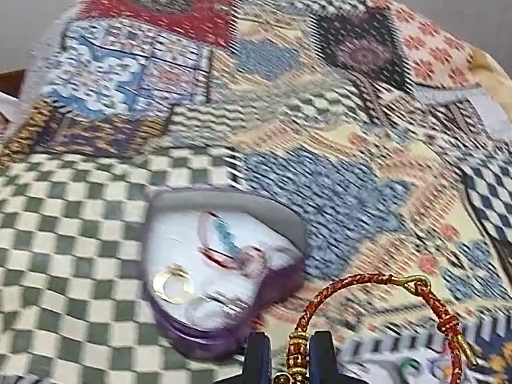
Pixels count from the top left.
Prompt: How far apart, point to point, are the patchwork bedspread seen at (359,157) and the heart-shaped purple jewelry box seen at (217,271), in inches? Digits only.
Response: 6.9

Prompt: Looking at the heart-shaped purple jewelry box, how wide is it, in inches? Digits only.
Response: 3.6

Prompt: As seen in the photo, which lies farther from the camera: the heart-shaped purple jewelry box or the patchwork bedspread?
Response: patchwork bedspread

